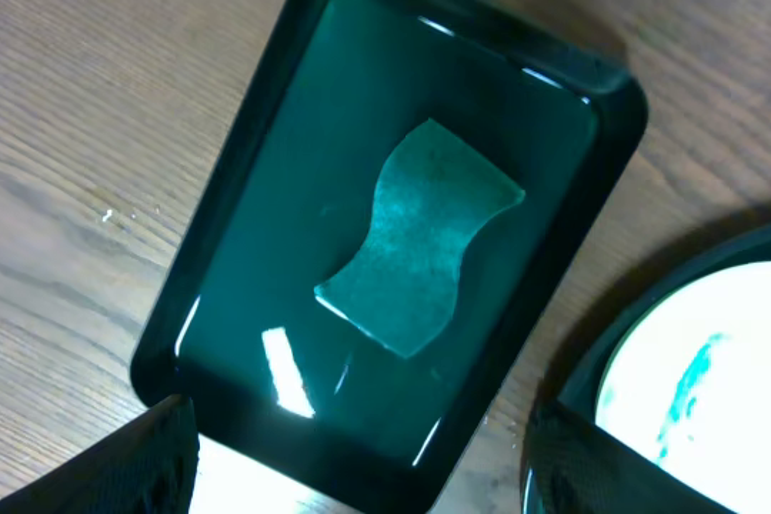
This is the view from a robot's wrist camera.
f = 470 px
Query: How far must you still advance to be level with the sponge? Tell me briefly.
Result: 6.3 inches along the approach axis.
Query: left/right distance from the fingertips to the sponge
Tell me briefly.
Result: Approximately 1.3 inches to the right.
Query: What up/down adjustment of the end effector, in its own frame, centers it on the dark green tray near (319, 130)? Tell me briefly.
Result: 0.8 inches up.
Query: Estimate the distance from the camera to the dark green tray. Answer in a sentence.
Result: The depth is 10.7 inches.
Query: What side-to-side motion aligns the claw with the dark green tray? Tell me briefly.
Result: Close to 1.0 inches to the left.
